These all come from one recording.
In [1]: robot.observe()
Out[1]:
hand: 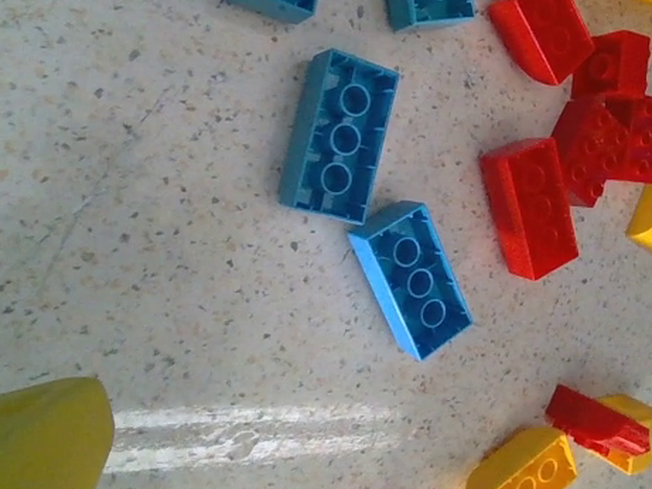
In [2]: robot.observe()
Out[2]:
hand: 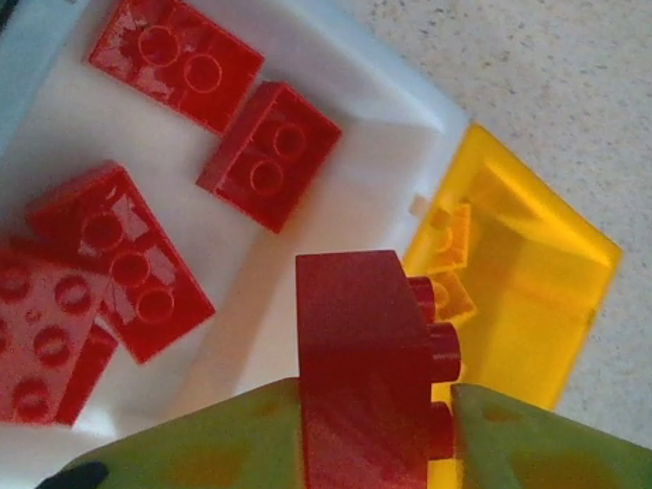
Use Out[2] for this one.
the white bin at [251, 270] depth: 8.9 inches
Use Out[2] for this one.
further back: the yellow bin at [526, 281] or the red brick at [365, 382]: The yellow bin
